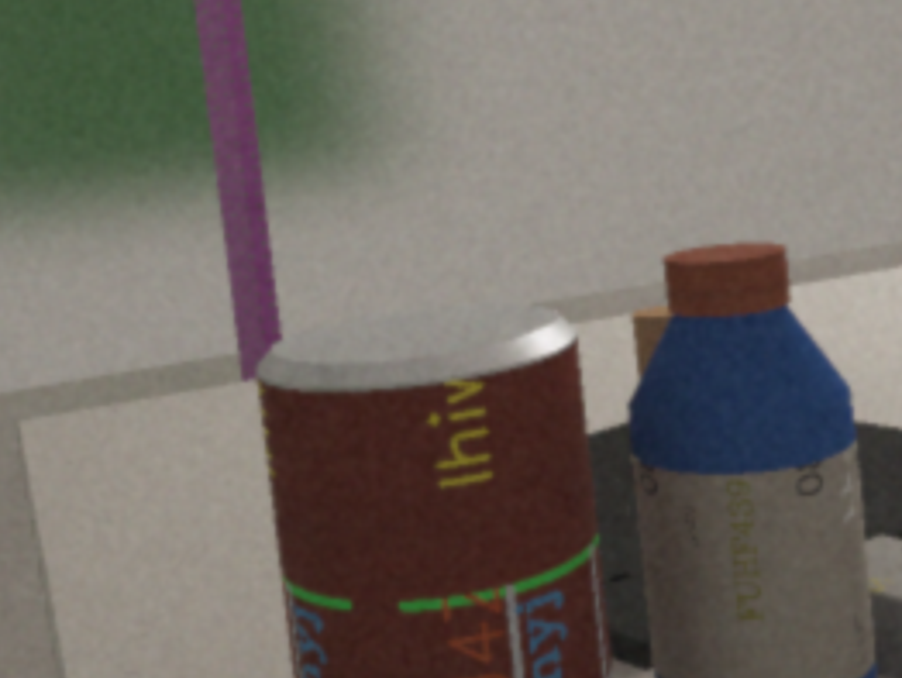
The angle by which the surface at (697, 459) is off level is 90 degrees.
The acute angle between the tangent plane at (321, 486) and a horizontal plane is 90 degrees.
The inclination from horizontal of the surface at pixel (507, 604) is 90 degrees.
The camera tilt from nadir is 80 degrees.
